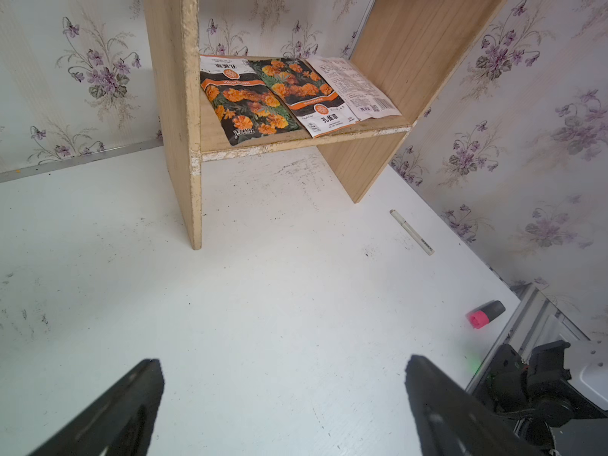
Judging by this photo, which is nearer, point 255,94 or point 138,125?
point 255,94

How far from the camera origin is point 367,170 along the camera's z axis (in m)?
0.58

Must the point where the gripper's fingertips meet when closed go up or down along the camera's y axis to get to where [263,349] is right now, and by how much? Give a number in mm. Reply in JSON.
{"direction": "down", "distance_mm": 129}

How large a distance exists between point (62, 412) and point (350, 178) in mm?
616

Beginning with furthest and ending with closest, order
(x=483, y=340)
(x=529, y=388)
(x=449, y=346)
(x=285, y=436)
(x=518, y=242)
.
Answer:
(x=518, y=242)
(x=483, y=340)
(x=449, y=346)
(x=529, y=388)
(x=285, y=436)

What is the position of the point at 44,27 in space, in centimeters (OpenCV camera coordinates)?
(-37.8, -27.3, 34.0)

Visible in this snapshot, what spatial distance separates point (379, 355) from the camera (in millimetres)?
461

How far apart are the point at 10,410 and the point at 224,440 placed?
252mm

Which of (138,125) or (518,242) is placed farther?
(518,242)

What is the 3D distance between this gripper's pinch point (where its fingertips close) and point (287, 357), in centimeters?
34.4

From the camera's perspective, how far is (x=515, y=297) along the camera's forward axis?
0.65 metres

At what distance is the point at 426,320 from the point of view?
53.1 cm

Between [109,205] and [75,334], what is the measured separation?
208 mm

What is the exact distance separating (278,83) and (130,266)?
1.193 ft

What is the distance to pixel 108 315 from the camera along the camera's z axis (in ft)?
1.16

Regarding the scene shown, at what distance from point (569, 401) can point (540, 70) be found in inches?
22.43

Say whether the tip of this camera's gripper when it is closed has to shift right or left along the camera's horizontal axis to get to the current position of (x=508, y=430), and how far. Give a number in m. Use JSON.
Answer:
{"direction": "right", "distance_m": 0.057}

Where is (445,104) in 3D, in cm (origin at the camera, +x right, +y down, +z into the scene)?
(36.8, -30.5, 69.9)

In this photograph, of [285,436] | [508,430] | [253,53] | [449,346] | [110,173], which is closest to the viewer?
[508,430]

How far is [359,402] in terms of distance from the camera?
0.41 metres

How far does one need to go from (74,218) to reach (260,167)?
0.36 metres

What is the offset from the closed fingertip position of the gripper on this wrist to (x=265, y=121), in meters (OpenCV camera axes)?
(-0.045, -0.183, 0.243)

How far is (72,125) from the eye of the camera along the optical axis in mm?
443

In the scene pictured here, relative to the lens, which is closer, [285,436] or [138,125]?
[285,436]

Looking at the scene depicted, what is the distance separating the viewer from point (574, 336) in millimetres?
640

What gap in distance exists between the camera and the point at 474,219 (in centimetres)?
74.1

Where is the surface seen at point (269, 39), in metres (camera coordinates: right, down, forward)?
(-0.082, -0.417, 0.593)
